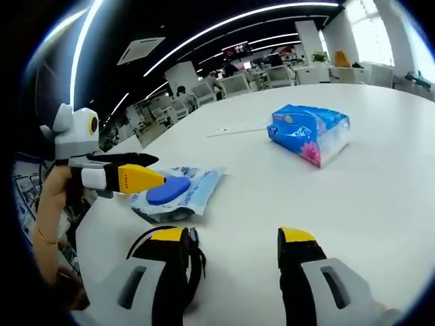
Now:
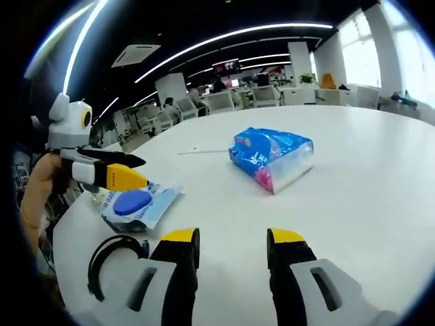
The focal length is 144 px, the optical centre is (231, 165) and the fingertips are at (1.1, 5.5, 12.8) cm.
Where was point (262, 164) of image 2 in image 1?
[308, 139]
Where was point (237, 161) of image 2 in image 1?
[278, 138]
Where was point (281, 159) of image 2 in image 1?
[326, 134]
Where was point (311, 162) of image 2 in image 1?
[347, 138]
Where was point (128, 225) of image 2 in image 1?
[169, 214]
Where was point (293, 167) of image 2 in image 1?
[336, 142]
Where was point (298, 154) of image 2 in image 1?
[338, 130]
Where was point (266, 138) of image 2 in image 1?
[309, 114]
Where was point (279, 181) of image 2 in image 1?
[325, 156]
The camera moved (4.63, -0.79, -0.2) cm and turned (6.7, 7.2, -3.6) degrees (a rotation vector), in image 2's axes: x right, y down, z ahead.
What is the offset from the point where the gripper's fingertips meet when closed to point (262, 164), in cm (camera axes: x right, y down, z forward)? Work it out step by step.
Match in image 1: (308, 139)
Lens distortion: too large to triangulate
Estimated depth: about 20.8 cm
Right of the camera = (x - centre x) * depth / focal length = (262 - 231) * 20.8 / 144 = 4.5 cm
Down from the camera = (y - centre y) * depth / focal length = (164 - 165) * 20.8 / 144 = -0.1 cm
From the fingertips = (right, down, depth) - fingertips = (4.5, -0.1, 20.8) - (1.1, 5.5, 12.8) = (3.4, -5.6, 8.0) cm
Would the fingertips close on that exact spot? no
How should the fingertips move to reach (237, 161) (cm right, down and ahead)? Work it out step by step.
Match in image 1: (278, 138)
Lens distortion: too large to triangulate
Estimated depth: about 27.5 cm
Right of the camera = (x - centre x) * depth / focal length = (237 - 231) * 27.5 / 144 = 1.1 cm
Down from the camera = (y - centre y) * depth / focal length = (161 - 165) * 27.5 / 144 = -0.8 cm
From the fingertips = (right, down, depth) - fingertips = (1.1, -0.8, 27.5) - (1.1, 5.5, 12.8) = (0.0, -6.3, 14.7) cm
Would the fingertips close on that exact spot? no
